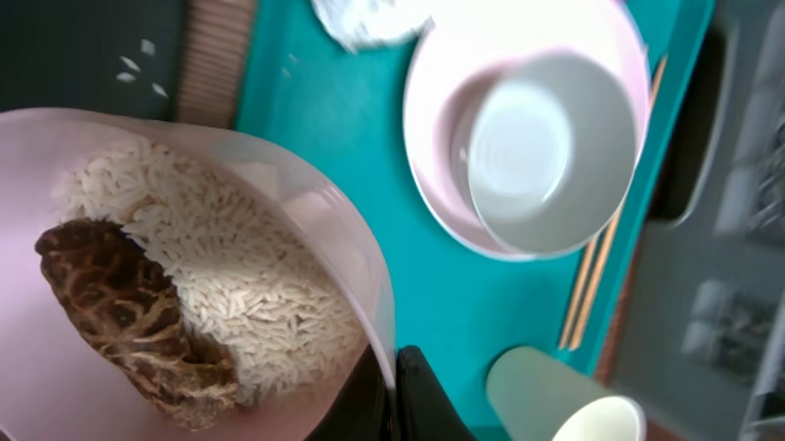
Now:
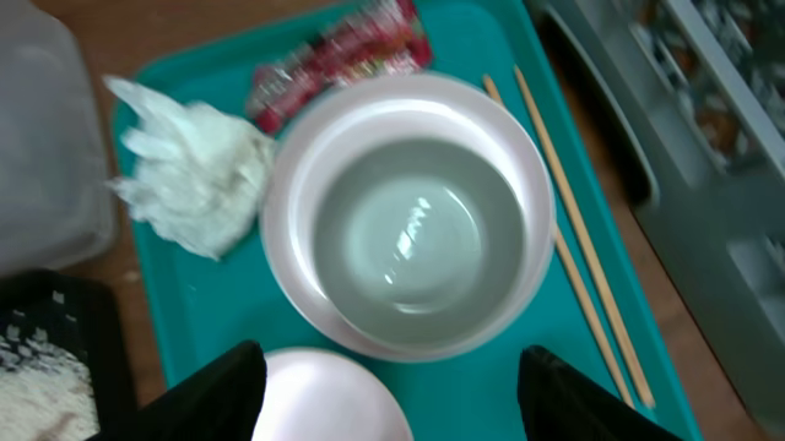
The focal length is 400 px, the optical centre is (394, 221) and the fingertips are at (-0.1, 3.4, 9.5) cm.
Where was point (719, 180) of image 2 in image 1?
[737, 238]
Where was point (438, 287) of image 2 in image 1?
[507, 200]
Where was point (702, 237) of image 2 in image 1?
[688, 265]
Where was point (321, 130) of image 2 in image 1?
out of view
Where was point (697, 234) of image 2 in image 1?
[686, 262]
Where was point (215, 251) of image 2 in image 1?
[356, 45]
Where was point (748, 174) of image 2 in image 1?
[760, 246]
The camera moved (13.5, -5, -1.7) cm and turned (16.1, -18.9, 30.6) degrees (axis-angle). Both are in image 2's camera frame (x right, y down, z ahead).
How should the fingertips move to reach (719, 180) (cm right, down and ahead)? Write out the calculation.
Match in image 1: (737, 238)
Lens distortion: small
With the camera's turn undone = (737, 238) rotated by (-16.1, 18.9, -30.6) degrees = (1021, 77)
Shift in x = 1021 - 719 = 302 px
Pixels from centre = 1021 - 394 = 627 px
Depth = (focal length · move right - pixels from centre · move ahead) / shift = (400 · 13.5 - 627 · (-1.7)) / 302 = (5400 - (-1065.9)) / 302 = 6465.9 / 302 = 21.4 cm
Right of the camera ≈ 17.6 cm
Down from the camera ≈ -2.2 cm
From the fingertips = (right, down, depth) - fingertips = (17.6, -2.2, 21.4) - (-0.1, 3.4, 9.5) = (17.7, -5.6, 11.9) cm
Would closing now pinch that exact spot? no
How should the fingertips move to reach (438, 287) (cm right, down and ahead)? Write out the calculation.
Match in image 1: (507, 200)
Lens distortion: small
With the camera's turn undone = (507, 200) rotated by (-16.1, 18.9, -30.6) degrees = (664, 212)
Shift in x = 664 - 438 = 226 px
Pixels from centre = 664 - 394 = 270 px
Depth = (focal length · move right - pixels from centre · move ahead) / shift = (400 · 13.5 - 270 · (-1.7)) / 226 = (5400 - (-459)) / 226 = 5859 / 226 = 25.9 cm
Right of the camera = (x - centre x) · depth / focal length = (438 - 394) · 25.9 / 400 = 2.8 cm
Down from the camera = (y - centre y) · depth / focal length = (287 - 221) · 25.9 / 400 = 4.3 cm
From the fingertips = (right, down, depth) - fingertips = (2.8, 4.3, 25.9) - (-0.1, 3.4, 9.5) = (2.9, 0.9, 16.4) cm
Would closing now pinch that exact spot? no
